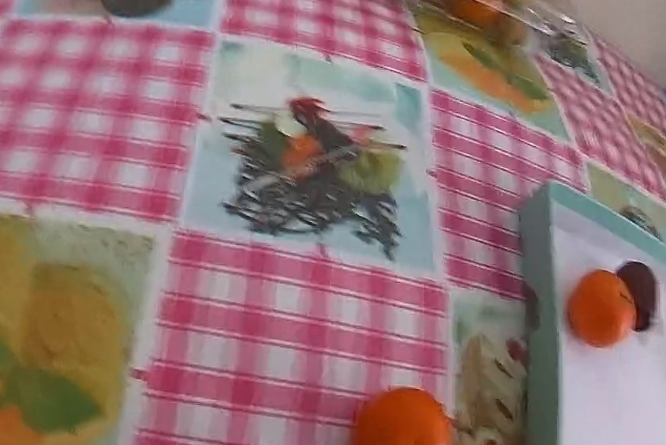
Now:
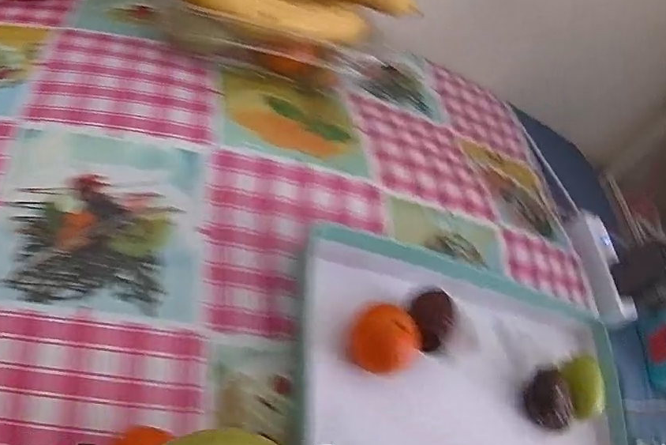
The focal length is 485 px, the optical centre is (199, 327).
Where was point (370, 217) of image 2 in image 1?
[575, 181]
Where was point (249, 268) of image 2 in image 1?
[478, 219]
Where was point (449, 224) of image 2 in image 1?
[634, 198]
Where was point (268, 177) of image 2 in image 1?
[483, 125]
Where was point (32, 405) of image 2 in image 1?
[265, 355]
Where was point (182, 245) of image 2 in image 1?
[413, 186]
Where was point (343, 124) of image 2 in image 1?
[536, 81]
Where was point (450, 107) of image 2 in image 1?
[614, 80]
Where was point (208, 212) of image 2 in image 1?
[434, 154]
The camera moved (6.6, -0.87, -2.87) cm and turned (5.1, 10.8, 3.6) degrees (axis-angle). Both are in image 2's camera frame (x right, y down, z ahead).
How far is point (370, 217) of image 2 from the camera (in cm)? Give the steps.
Match in image 1: (575, 181)
Lens distortion: too large to triangulate
Depth ~ 29.5 cm
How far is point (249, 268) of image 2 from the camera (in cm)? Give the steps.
Match in image 1: (478, 219)
Lens distortion: too large to triangulate
Depth ~ 26.2 cm
